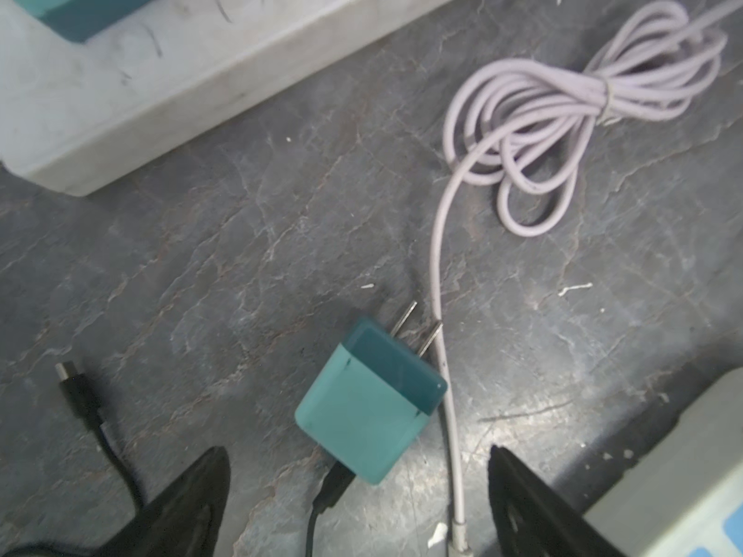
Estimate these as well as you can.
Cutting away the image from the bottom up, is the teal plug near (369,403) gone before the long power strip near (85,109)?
yes
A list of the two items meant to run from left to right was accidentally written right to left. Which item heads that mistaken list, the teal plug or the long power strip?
the teal plug
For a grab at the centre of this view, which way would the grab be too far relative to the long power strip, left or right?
right
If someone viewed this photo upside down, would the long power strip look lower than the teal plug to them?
yes
